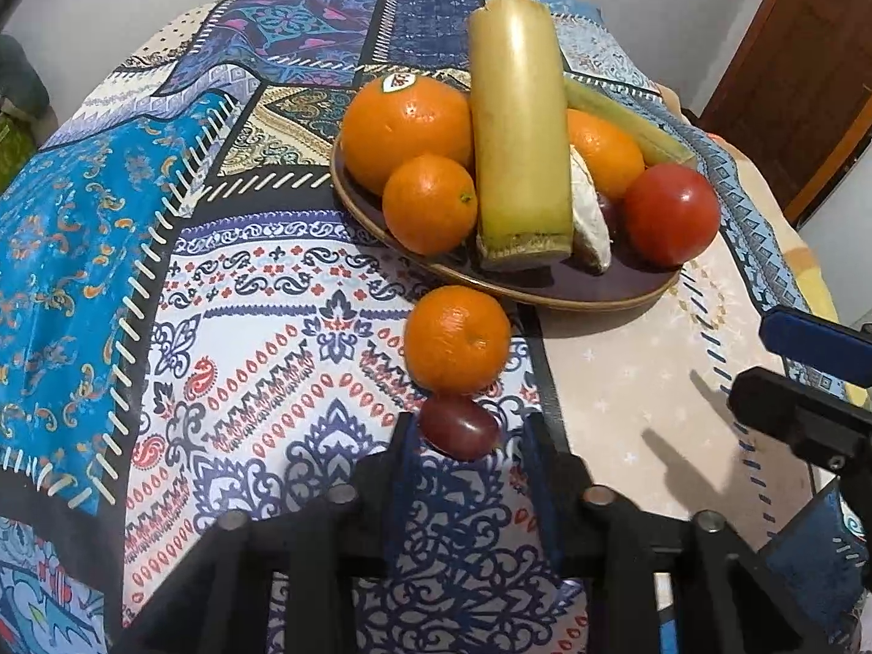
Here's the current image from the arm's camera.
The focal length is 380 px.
(1) If a robot asked for the item further left, in the camera's view, chose wrongly, which did it take, the large orange @ <457, 330> or the red tomato @ <671, 205>?
Solution: The red tomato.
(2) Ranked by vertical place in the image, with rank 1 nearest the top edge, which of the red tomato @ <671, 205> or the large orange @ <457, 330> has the higher-numbered rank?
Solution: The large orange.
(3) Pulling the red tomato @ <671, 205> toward the side edge of the photo it's closest to: right or left?
Solution: Right.
